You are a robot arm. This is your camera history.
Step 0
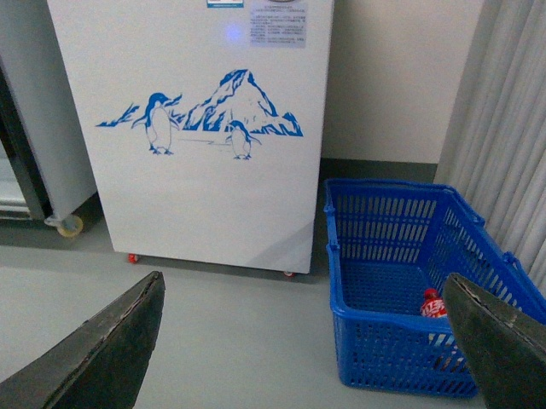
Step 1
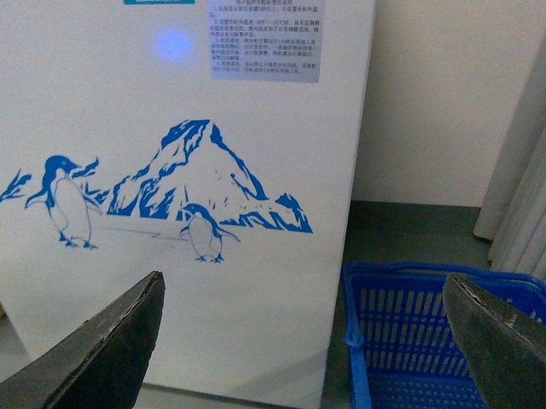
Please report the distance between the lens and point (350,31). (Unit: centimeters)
About 28.3 cm from the camera.
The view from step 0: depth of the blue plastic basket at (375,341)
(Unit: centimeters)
Depth: 56.5 cm.
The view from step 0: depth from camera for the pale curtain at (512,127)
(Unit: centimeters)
The pale curtain at (512,127) sits about 73.0 cm away.
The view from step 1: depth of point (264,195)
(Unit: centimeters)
Close to 36.7 cm.
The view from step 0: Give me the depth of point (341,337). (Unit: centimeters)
I'd estimate 58.4 cm.
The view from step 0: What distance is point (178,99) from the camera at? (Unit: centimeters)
Maybe 64.9 cm.
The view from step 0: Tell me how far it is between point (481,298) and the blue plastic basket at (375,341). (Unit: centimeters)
Roughly 53.4 cm.
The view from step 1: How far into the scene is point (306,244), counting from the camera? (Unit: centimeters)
It's about 39.3 cm away.
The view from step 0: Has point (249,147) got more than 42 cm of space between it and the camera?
yes
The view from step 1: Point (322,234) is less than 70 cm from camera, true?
yes
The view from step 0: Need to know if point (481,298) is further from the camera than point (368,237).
no
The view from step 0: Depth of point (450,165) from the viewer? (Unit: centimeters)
Around 108.5 cm.
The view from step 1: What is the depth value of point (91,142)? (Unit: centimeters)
It's roughly 36.3 cm from the lens.
